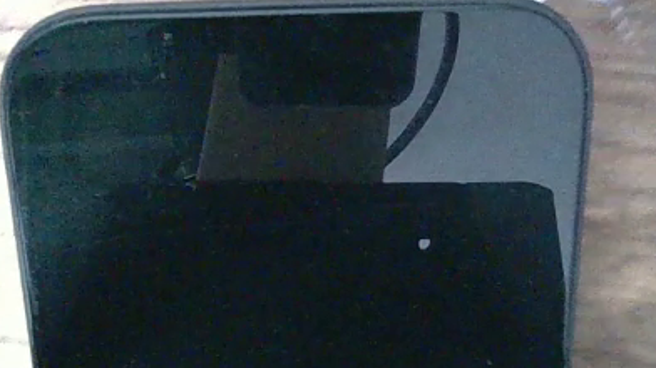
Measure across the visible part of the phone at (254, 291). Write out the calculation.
Actual span ≈ 7.1 cm
Edges: (25, 295), (572, 286)
Span in pixels = √((572 − 25)² + (295 − 286)²) = 547 px
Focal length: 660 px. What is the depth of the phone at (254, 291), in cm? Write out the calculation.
Distance = focal length × actual span ÷ span in pixels = 660 × 7.1 ÷ 547 = 8.6 cm
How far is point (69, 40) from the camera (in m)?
0.079
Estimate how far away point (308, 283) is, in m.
0.084
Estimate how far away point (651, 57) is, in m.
0.084
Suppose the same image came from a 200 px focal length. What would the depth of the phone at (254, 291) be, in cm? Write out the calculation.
Distance = focal length × actual span ÷ span in pixels = 200 × 7.1 ÷ 547 = 2.6 cm
